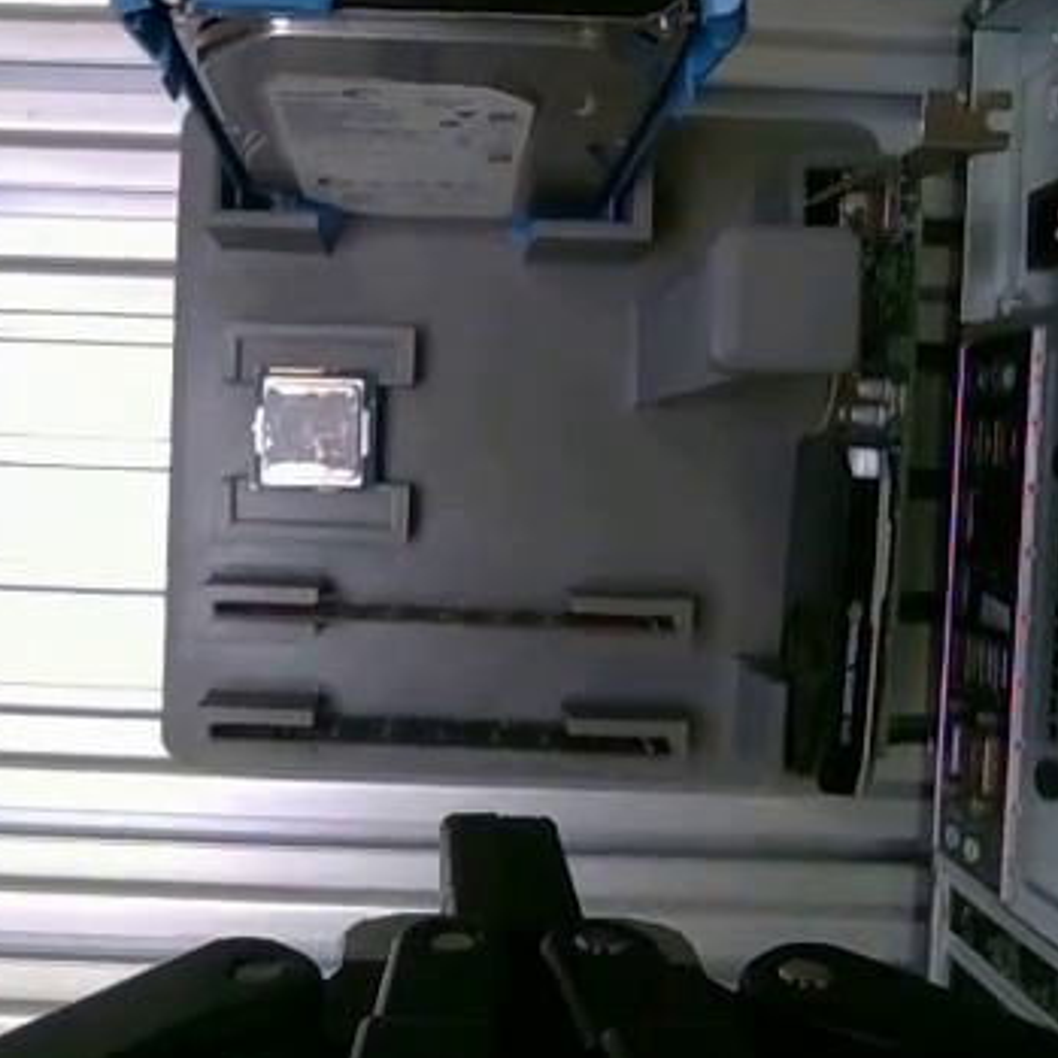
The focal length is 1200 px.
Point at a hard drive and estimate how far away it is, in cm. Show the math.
Location: (419, 74)
Opposite edges: (147, 50), (691, 90)
Apparent size = sqrt((691 - 147)^2 + (90 - 50)^2) = 545 px
Physical size: about 11.2 cm
Distance from the camera = focal length * physical size / apparent size = 1200 * 11.2 / 545 = 24.7 cm
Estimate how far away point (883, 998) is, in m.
0.10
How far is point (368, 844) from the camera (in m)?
0.38
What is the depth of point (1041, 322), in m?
0.32
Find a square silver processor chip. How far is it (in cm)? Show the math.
Location: (310, 422)
Opposite edges: (255, 428), (367, 433)
Apparent size = sqrt((367 - 255)^2 + (433 - 428)^2) = 112 px
Physical size: about 3.3 cm
Distance from the camera = focal length * physical size / apparent size = 1200 * 3.3 / 112 = 35.4 cm
